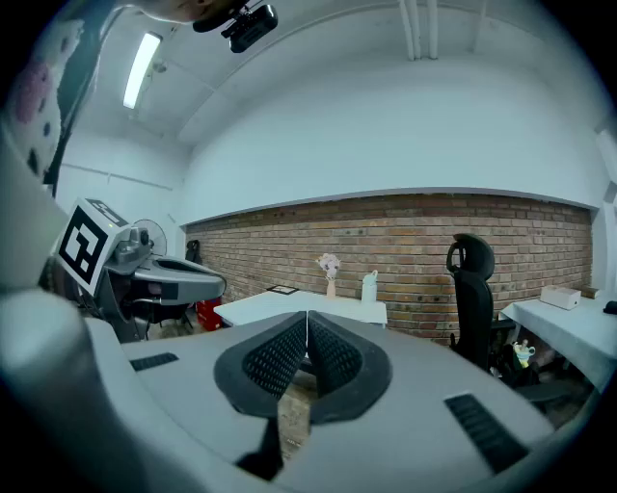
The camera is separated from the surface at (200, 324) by 1607 millimeters.
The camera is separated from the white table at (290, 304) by 832 millimeters.
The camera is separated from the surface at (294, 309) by 763 millimeters.
